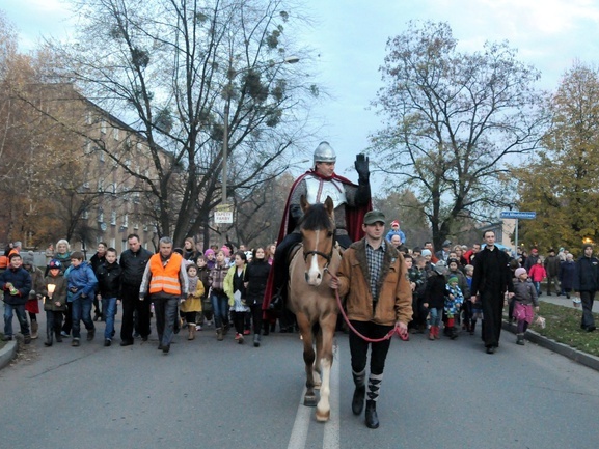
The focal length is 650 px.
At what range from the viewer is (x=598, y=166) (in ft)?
95.6

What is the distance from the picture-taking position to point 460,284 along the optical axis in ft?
45.4

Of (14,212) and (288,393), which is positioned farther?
(14,212)

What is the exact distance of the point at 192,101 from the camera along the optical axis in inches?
1083

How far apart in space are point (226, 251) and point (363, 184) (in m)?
8.35

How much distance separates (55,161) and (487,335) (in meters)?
30.9

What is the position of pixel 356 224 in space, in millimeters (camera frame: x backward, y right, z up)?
(-7900, 694, 0)

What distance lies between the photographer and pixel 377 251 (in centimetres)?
611

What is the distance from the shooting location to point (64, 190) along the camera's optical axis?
96.1ft

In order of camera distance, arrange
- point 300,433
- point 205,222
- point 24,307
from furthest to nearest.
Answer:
point 205,222 → point 24,307 → point 300,433

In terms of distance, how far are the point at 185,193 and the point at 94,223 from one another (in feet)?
93.8

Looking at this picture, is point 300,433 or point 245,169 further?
point 245,169

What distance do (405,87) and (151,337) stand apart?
27.0m

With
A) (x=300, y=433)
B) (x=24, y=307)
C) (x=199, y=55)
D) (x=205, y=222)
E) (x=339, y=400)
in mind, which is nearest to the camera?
(x=300, y=433)

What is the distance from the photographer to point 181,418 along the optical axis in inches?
243

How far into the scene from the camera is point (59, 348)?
11050 mm

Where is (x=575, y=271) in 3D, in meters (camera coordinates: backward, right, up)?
(-13.19, 5.65, -0.96)

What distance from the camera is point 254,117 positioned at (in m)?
27.8

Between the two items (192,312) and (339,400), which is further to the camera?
(192,312)

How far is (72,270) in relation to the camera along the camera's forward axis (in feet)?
38.2

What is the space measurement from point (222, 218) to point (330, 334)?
17.4 m

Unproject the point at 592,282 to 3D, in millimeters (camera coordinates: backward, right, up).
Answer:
(-12821, 5823, -1157)

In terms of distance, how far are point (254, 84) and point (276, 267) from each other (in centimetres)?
2052
